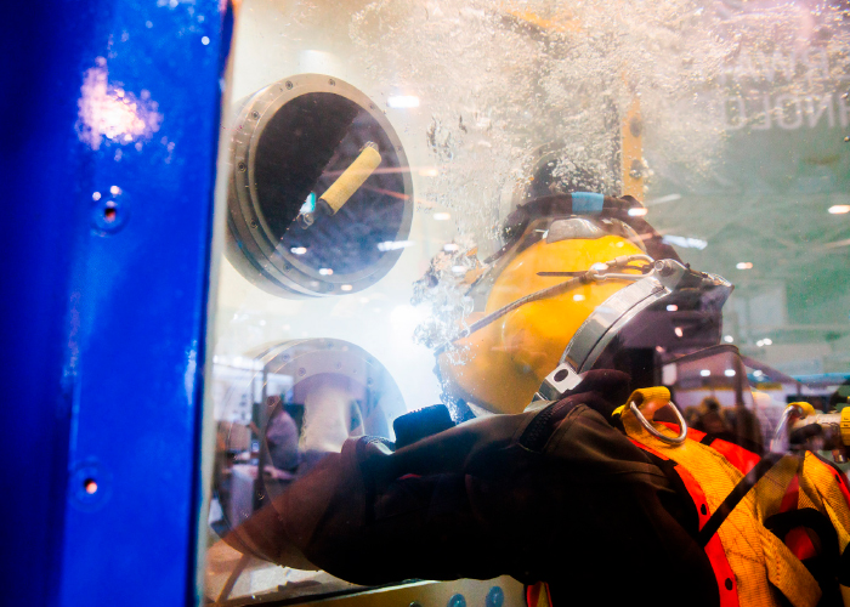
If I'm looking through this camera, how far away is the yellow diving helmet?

77.2 centimetres

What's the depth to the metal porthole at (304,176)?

64.1 centimetres

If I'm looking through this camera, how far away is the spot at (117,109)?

42.0 centimetres

